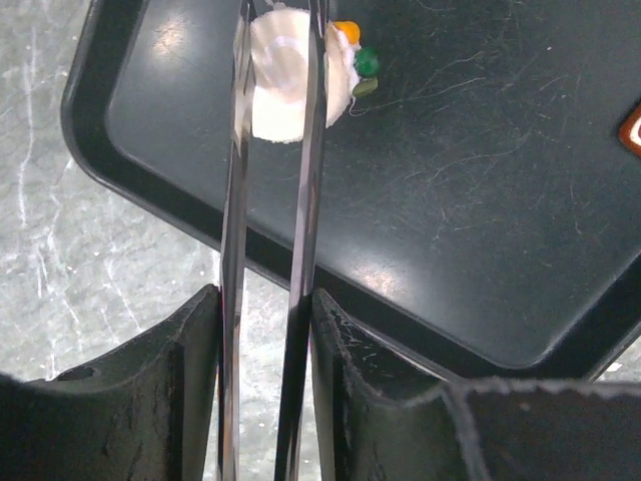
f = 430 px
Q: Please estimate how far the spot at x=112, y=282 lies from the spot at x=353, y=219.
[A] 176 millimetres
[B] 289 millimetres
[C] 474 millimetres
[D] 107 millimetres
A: [A] 176 millimetres
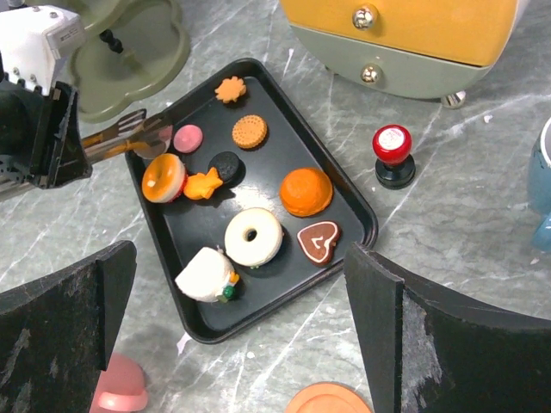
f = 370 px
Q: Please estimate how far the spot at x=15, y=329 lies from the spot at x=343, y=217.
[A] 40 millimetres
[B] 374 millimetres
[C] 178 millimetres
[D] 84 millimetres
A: [B] 374 millimetres
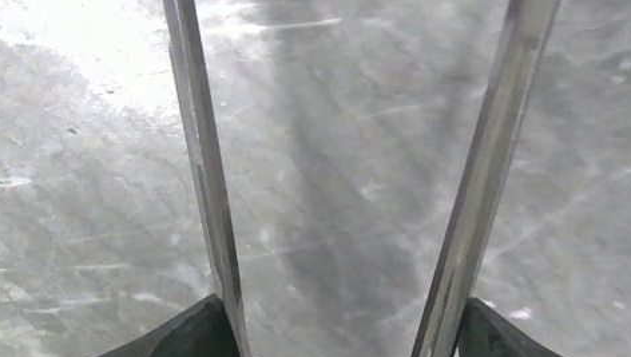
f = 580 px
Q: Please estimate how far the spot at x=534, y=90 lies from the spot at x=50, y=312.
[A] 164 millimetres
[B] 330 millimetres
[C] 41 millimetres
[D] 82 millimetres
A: [A] 164 millimetres
